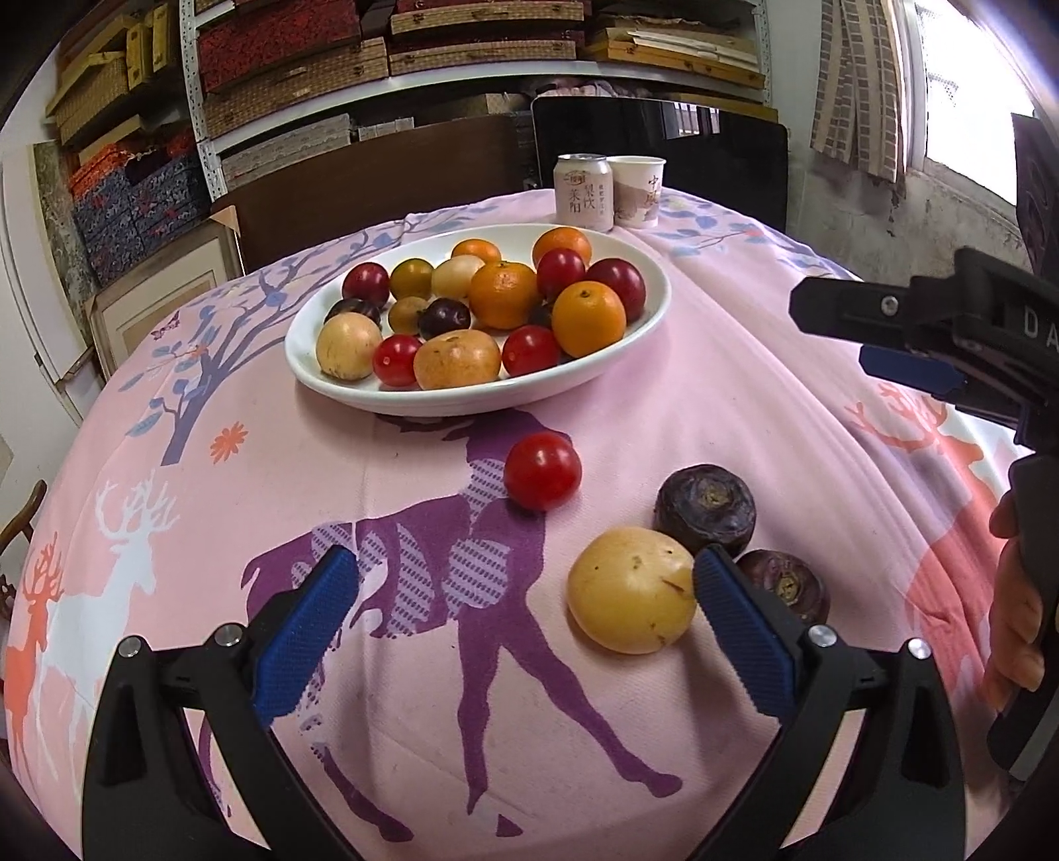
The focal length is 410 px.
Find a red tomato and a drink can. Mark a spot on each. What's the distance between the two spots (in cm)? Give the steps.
Red tomato: pixel (543, 469), depth: about 15.1 cm
Drink can: pixel (584, 192), depth: about 37.0 cm
Difference in the image plane: about 27.5 cm
Depth difference = 37.0 - 15.1 = 21.9 cm
Distance = sqrt(difference in the image plane^2 + depth difference^2) = sqrt(27.5^2 + 21.9^2) = 35.2 cm
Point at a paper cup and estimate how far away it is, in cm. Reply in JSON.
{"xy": [637, 192], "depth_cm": 38.7}
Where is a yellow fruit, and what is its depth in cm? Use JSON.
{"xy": [633, 588], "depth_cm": 10.7}
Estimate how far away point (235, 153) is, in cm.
72.2
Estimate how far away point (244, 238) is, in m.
0.840
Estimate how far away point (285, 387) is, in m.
0.245
